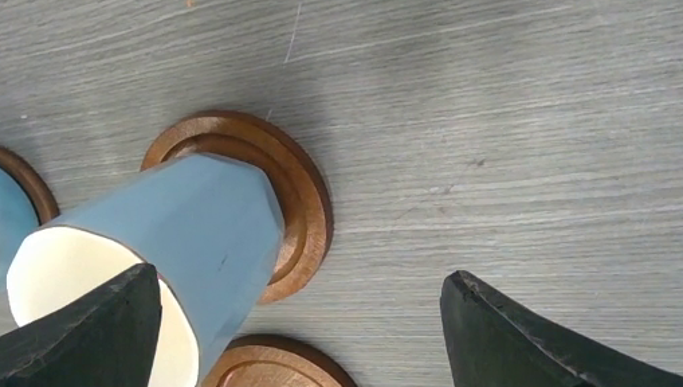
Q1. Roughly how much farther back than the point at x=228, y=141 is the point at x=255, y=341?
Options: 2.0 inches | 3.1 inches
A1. 2.0 inches

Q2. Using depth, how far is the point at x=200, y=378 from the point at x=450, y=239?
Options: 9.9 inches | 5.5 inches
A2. 5.5 inches

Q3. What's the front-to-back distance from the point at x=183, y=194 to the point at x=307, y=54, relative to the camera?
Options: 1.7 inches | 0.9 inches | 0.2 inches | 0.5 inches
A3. 1.7 inches

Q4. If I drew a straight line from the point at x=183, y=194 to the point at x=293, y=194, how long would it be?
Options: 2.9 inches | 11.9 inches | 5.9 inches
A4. 2.9 inches

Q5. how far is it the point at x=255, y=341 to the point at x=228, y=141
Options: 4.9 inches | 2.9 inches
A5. 4.9 inches

